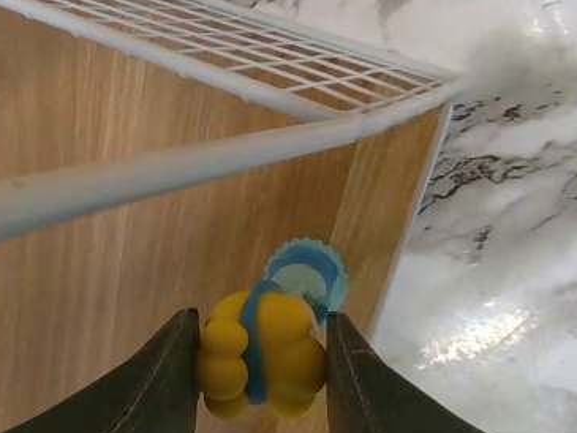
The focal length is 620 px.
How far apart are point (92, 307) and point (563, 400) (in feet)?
0.563

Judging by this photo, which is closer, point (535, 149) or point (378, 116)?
point (378, 116)

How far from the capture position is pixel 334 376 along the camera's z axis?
10.7 cm

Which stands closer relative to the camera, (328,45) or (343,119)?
(343,119)

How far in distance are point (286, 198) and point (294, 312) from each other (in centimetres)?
5.8

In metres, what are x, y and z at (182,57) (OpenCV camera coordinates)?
(-0.019, -0.028, 0.112)

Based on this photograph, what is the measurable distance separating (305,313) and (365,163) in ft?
0.179

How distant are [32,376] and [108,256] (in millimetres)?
85

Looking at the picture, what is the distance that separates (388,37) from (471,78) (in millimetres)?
26

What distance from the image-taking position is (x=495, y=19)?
16.2cm

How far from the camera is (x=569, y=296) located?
0.560 ft

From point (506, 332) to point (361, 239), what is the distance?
0.052 metres

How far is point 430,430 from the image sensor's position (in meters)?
0.076

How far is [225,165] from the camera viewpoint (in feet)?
0.222

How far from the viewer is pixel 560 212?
16.6 cm

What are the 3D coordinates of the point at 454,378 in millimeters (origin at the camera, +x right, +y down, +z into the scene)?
(53, 51, 193)

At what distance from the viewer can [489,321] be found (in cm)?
18.3

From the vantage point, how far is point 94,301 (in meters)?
0.241

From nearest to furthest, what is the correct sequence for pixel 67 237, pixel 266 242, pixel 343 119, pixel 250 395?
pixel 343 119
pixel 250 395
pixel 266 242
pixel 67 237

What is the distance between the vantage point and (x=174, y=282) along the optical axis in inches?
8.61

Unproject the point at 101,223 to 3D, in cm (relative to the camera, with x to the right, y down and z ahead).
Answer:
(-6.9, 0.3, 22.8)

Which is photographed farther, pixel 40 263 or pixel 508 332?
pixel 40 263

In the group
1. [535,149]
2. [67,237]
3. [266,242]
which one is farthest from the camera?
[67,237]
